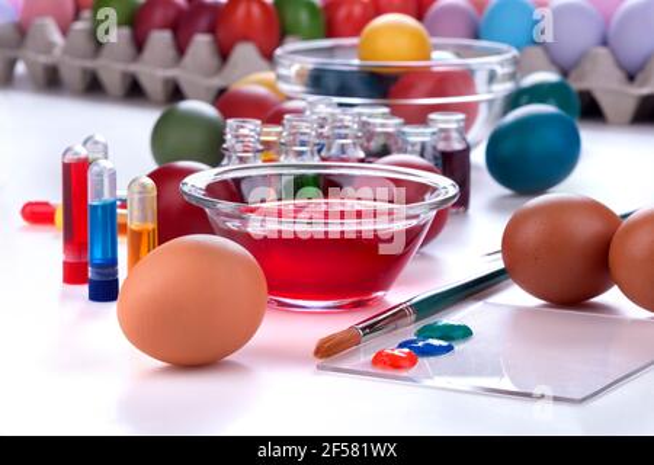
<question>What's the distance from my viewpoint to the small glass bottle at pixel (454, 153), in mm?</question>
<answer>1152 millimeters</answer>
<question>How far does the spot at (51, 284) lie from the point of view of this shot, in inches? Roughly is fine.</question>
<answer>40 inches</answer>
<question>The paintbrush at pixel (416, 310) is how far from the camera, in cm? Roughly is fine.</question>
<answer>95 centimeters</answer>
